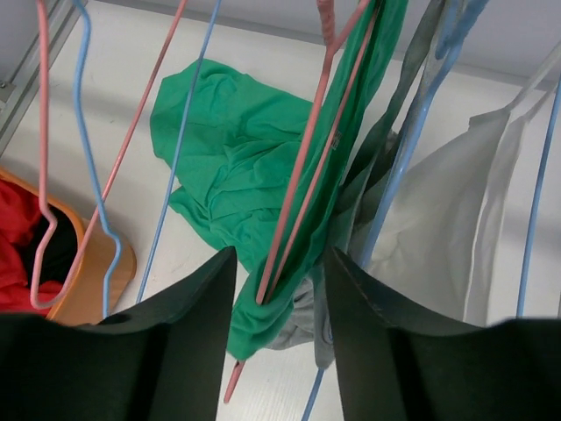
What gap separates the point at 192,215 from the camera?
57.4cm

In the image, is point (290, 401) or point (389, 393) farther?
point (290, 401)

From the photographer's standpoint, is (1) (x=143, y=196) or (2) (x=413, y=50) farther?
(1) (x=143, y=196)

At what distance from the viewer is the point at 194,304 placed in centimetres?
8.5

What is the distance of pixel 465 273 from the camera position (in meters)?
0.302

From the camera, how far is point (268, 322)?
0.215 metres

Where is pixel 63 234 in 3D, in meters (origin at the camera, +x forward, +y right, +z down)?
(0.488, -0.314, 0.028)

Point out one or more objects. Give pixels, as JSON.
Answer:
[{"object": "pink hanger", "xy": [308, 203]}]

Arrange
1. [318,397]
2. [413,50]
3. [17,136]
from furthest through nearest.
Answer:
[17,136]
[318,397]
[413,50]

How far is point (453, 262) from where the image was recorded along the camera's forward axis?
0.330m

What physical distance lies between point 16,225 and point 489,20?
2.452 ft

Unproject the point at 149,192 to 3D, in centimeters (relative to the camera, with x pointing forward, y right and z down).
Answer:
(60.9, -23.6, -4.0)

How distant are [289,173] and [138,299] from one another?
0.323 m

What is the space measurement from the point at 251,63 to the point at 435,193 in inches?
16.51

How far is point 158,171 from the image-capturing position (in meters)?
0.616

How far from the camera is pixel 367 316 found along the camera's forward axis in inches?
3.15

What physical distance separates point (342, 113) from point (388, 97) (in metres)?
0.356

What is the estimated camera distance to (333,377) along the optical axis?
19.68 inches
